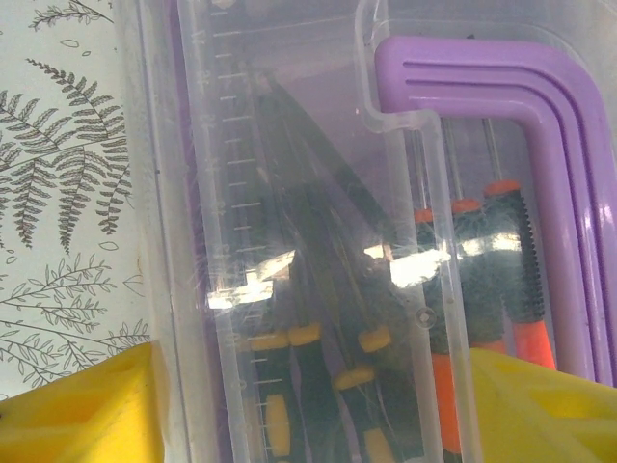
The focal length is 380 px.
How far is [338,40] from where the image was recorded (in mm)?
144

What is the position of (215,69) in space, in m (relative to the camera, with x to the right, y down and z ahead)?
(-0.035, -0.060, 0.137)

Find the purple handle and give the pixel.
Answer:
[569, 193]

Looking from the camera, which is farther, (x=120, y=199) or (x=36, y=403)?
(x=120, y=199)

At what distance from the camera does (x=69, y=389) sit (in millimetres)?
73

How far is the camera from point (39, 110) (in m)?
0.194

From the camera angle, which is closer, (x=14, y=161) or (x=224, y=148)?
(x=224, y=148)

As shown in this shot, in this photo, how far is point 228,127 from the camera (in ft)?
0.438

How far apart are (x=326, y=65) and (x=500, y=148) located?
0.070 m

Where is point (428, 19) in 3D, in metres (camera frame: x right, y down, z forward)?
(0.050, -0.092, 0.161)

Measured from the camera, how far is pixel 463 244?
0.117 metres

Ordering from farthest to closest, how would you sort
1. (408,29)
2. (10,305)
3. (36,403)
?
(10,305), (408,29), (36,403)

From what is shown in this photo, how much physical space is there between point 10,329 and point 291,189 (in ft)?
0.558

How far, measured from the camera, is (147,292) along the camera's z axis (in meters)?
0.200

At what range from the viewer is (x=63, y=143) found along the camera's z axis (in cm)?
19.5

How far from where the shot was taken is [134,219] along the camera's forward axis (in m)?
0.200

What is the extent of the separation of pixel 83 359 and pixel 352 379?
0.158 metres

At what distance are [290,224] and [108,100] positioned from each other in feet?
0.476
